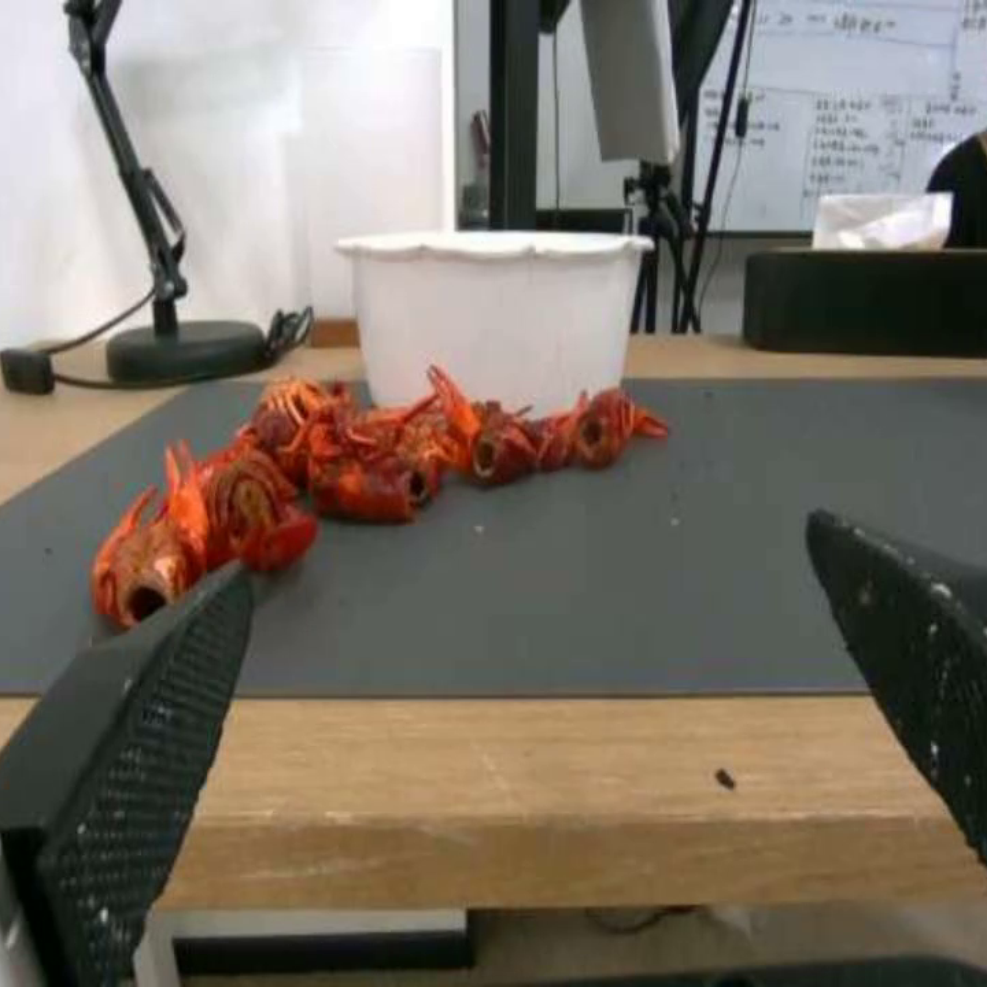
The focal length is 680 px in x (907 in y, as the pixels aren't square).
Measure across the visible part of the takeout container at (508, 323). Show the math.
Actual span ≈ 17.9 cm
Edges: (358, 323), (628, 323)
Apparent span = 628 - 358 = 270 px
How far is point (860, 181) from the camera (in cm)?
240.5
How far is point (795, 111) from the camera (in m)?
2.340
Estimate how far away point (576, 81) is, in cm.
249.1
